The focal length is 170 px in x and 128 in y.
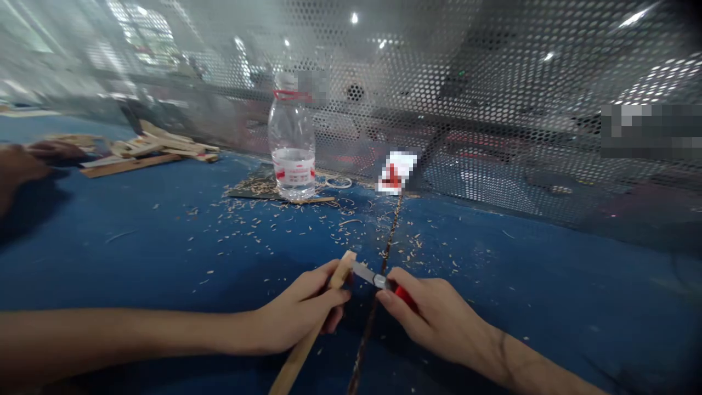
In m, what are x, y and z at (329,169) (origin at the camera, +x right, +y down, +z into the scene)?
(-0.067, -0.147, 0.619)

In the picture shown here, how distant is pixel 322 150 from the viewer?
0.781 metres

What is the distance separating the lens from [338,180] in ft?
1.833

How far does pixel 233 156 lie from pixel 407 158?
25.03 inches

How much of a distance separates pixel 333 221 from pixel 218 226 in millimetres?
236

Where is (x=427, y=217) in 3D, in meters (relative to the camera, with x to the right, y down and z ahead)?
(0.207, 0.062, 0.441)

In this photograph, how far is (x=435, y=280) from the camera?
20.9 centimetres

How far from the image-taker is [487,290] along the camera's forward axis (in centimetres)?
29.3

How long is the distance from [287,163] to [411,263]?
35.7 cm

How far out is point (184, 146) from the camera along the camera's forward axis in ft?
2.119

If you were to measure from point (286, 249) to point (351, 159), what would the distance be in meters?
0.546

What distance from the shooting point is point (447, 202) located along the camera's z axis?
526 mm

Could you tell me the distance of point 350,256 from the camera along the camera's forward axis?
0.221 meters

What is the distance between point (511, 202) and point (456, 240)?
395 mm

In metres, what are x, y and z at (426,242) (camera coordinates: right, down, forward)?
(0.168, 0.122, 0.363)

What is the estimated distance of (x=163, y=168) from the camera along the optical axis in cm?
54.9

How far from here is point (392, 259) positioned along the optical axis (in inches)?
12.49

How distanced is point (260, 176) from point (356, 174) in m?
0.317
